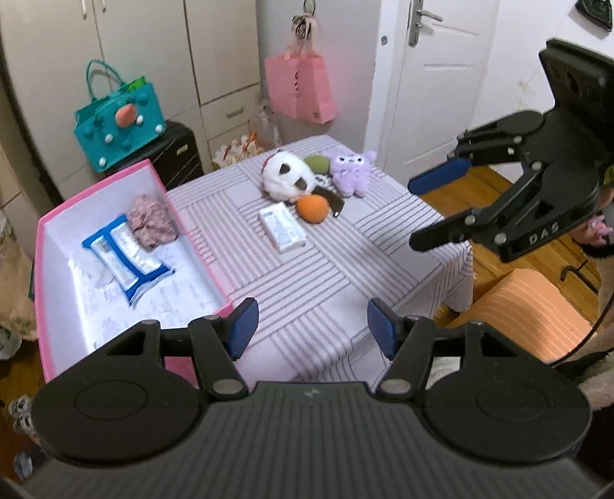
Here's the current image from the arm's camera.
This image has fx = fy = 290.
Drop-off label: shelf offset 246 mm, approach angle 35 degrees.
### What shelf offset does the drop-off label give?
The shelf offset is 246 mm.

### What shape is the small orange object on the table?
The small orange object is round, like a ball.

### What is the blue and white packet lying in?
A white bin with pink edges

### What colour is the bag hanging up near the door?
The bag hanging near the door is pink.

